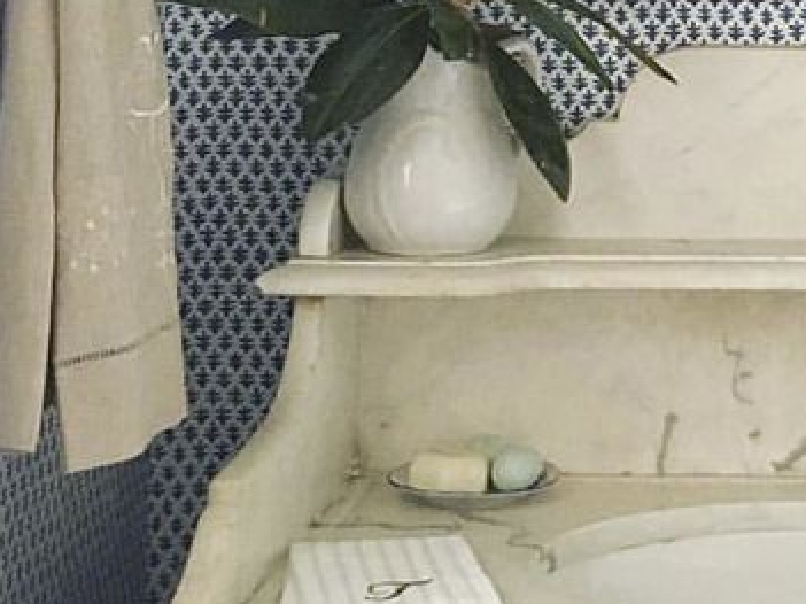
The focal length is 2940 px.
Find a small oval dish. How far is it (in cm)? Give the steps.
Position in the image: (471, 497)
Endpoints: (400, 494), (556, 481)
Size in pixels = √((556 - 400)² + (494 - 481)²) = 157 px
True size ≈ 9.6 cm
Distance = focal length × true size / size in pixels = 2940 × 9.6 / 157 = 179.8 cm
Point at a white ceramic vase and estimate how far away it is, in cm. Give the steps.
Position in the image: (437, 164)
Endpoints: (391, 256), (510, 40)
Size in pixels = √((510 - 391)² + (256 - 40)²) = 247 px
True size ≈ 15.0 cm
Distance = focal length × true size / size in pixels = 2940 × 15.0 / 247 = 178.5 cm
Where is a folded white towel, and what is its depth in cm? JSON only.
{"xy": [389, 602], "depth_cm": 161.5}
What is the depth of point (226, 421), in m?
1.900
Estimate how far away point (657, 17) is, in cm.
192.6
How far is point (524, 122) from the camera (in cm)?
178.4
